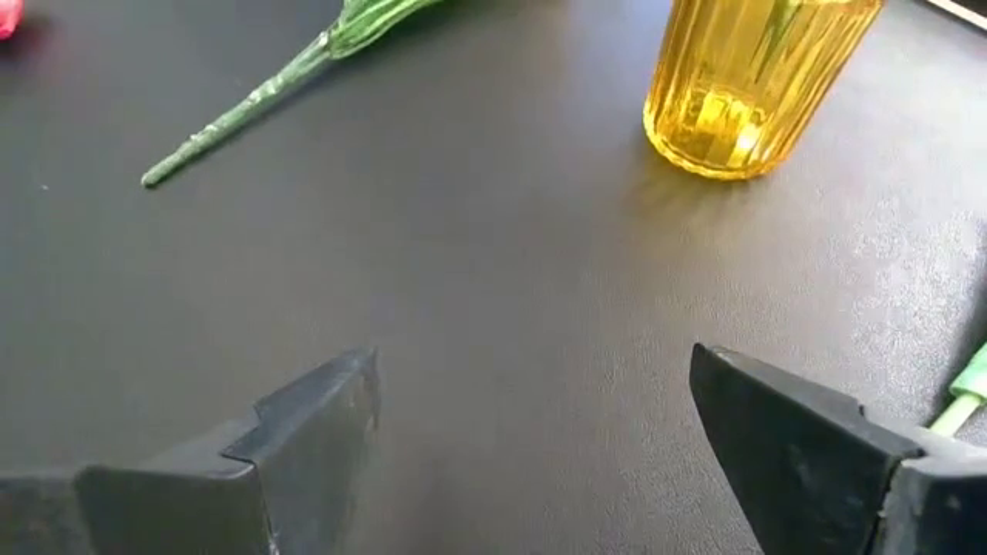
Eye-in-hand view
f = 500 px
If a spotlight crossed the photo starting at the left edge, would it light the yellow vase after or before lighting the centre?
Answer: after
Relative to the gripper, which way, left or right in the camera view, is the yellow vase's sideways misalignment?
Answer: right
